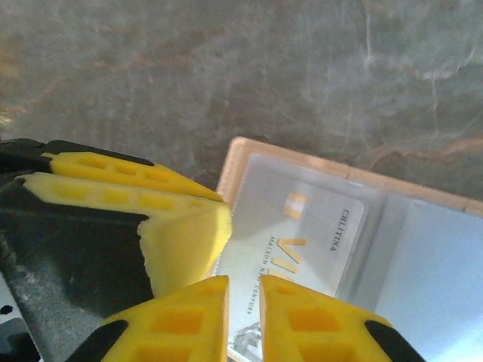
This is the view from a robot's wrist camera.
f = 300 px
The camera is 5.3 inches above the tabletop.
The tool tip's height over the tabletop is 1.9 inches.
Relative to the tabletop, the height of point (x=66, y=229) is 3.6 inches.
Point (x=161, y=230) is 2.9 inches above the tabletop.
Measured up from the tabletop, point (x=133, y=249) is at 3.1 inches.
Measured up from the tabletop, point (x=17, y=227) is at 3.9 inches.
